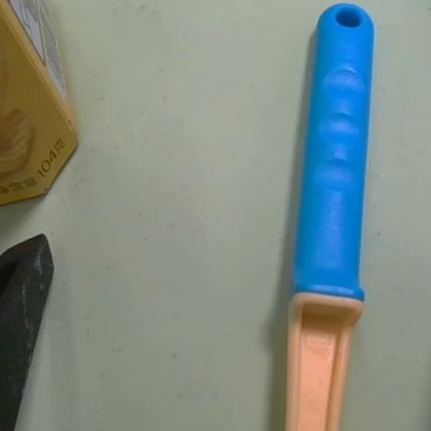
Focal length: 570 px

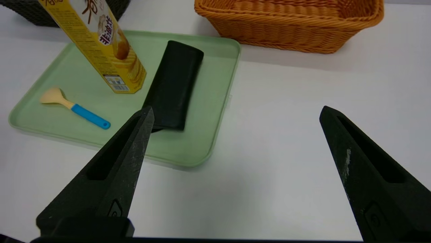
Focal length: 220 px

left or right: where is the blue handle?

left

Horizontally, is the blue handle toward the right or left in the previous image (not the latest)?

right

